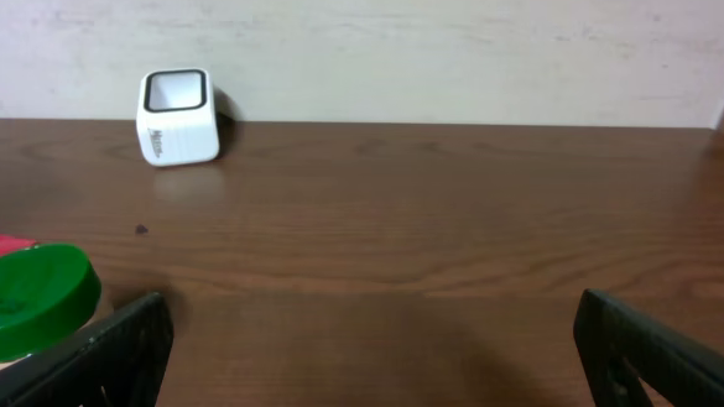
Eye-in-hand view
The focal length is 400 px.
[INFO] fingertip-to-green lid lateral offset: 173 millimeters left
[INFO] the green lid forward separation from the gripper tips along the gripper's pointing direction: 95 millimeters
